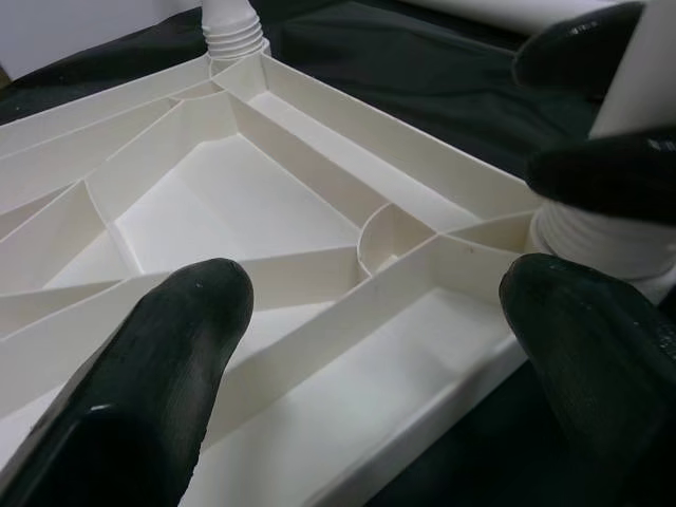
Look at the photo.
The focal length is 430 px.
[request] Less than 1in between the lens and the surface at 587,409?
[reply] No
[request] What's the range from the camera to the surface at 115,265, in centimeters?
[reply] 22.5
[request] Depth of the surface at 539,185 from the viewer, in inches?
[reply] 4.6
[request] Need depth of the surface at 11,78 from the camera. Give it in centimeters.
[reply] 43.0
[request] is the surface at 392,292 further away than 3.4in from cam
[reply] Yes
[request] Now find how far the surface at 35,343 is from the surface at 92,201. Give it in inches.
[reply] 4.3
